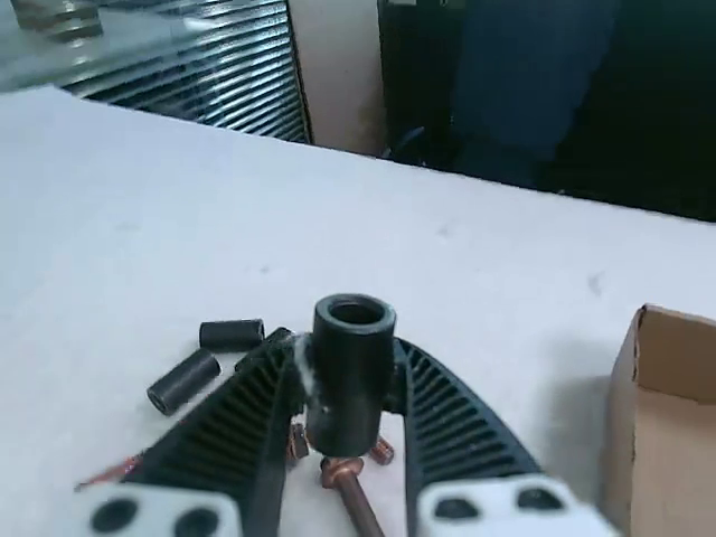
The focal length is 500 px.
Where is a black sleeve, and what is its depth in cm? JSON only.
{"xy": [352, 356], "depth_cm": 11.6}
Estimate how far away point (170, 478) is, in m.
0.08
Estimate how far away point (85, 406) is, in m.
0.25
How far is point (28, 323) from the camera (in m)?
0.30
